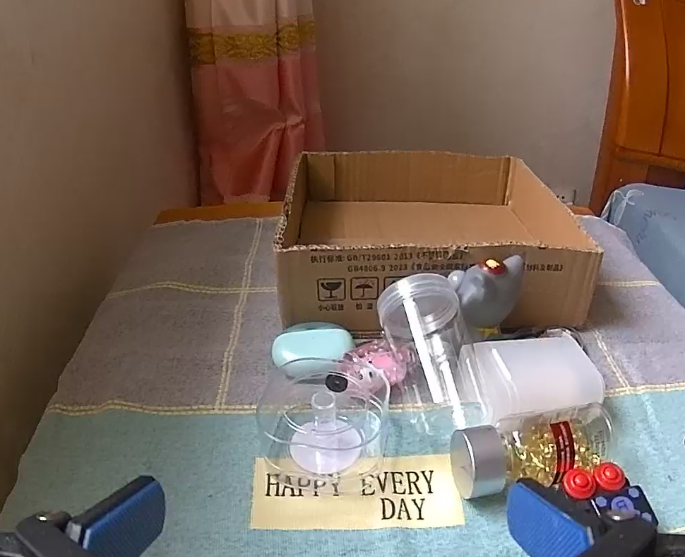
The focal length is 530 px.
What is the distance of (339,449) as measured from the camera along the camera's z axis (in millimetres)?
305

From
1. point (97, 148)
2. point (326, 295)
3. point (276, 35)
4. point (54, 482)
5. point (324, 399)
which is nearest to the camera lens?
point (54, 482)

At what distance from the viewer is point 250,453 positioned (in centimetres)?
30.2

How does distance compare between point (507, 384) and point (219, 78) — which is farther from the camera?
point (219, 78)

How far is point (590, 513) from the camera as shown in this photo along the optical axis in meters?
0.10

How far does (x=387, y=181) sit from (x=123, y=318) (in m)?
0.32

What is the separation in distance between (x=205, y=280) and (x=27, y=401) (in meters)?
0.20

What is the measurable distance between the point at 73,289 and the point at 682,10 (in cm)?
130.8

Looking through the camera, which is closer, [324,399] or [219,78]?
[324,399]

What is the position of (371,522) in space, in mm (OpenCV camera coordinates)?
(16, 129, 260)

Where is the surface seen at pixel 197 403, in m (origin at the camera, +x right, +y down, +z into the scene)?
(-0.098, 0.082, 0.339)

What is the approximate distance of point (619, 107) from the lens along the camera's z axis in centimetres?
101.2

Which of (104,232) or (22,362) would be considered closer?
(22,362)

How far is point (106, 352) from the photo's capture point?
1.244 ft

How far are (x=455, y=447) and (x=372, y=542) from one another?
0.230ft

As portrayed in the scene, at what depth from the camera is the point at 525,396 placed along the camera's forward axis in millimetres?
289

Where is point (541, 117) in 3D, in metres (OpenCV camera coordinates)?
(0.486, -0.409, 1.196)

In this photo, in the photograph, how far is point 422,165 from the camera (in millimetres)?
579

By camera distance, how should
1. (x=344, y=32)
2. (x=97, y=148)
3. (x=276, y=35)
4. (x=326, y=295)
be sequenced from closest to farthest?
(x=326, y=295), (x=97, y=148), (x=276, y=35), (x=344, y=32)

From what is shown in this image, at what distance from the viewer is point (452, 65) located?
1144 mm

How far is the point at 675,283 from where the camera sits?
81.6 cm

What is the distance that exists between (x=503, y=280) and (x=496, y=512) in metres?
0.15

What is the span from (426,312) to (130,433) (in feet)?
0.67
